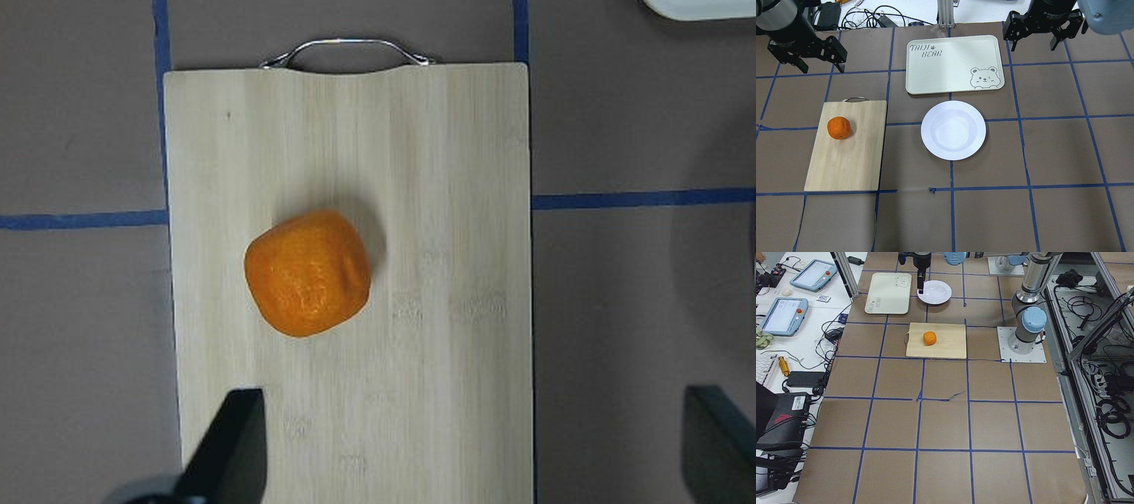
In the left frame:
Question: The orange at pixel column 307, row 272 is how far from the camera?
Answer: 39.3 cm.

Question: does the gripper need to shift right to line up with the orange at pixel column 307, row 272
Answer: No.

